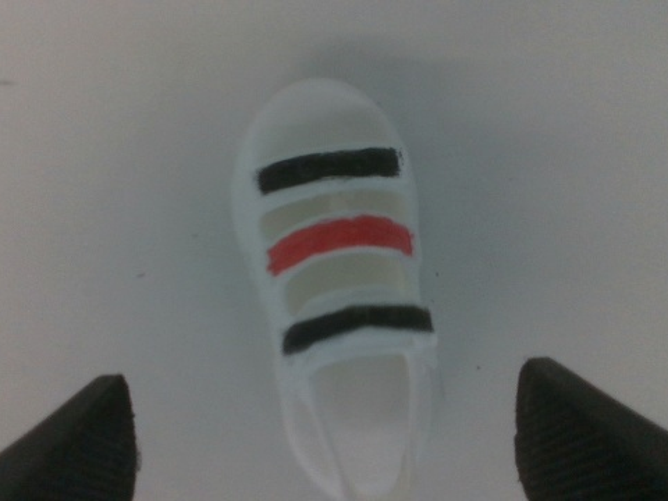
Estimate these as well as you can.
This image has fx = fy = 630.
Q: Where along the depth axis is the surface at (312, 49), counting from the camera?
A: 19.7 centimetres
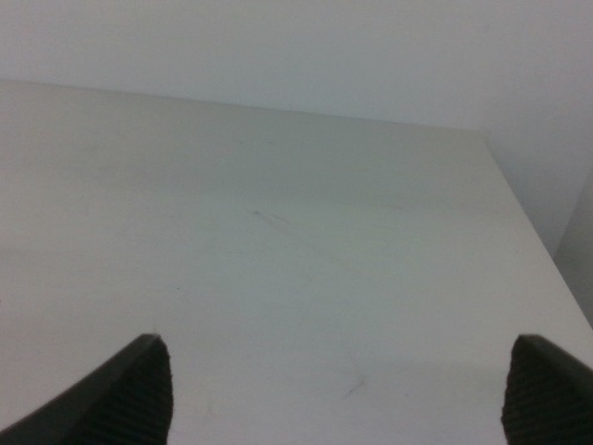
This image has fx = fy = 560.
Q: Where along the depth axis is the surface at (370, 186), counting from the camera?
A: 50.5 centimetres
